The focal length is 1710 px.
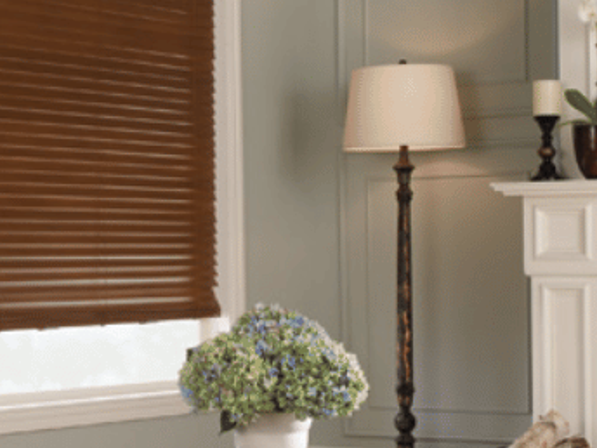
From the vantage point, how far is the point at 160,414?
632cm

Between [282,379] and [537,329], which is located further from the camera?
[537,329]

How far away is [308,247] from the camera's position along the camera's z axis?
704 centimetres

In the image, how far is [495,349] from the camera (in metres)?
6.73

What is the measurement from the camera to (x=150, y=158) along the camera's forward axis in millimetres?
6293

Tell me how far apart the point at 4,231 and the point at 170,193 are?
3.00ft

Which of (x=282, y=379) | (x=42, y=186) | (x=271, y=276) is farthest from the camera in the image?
(x=271, y=276)

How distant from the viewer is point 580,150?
5.75m

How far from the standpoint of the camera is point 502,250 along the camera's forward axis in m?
6.73

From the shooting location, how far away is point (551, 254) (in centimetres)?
580

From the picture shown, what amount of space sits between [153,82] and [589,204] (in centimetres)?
167

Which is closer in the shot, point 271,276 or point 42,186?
point 42,186

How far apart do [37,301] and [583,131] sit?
6.23ft

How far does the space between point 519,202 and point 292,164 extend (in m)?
0.94

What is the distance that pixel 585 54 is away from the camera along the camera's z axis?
5.89 meters

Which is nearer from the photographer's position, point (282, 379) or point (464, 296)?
point (282, 379)

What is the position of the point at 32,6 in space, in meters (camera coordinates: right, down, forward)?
(-0.90, -0.74, 5.79)

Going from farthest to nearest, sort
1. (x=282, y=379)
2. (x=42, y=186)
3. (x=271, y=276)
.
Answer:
1. (x=271, y=276)
2. (x=42, y=186)
3. (x=282, y=379)

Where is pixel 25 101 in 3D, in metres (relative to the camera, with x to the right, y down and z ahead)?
(-0.92, -0.41, 5.74)

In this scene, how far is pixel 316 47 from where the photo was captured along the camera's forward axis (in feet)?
23.3

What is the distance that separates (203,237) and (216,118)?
466 millimetres

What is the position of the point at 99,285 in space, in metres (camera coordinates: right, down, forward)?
(-0.70, 0.22, 6.02)

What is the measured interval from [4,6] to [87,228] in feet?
2.76
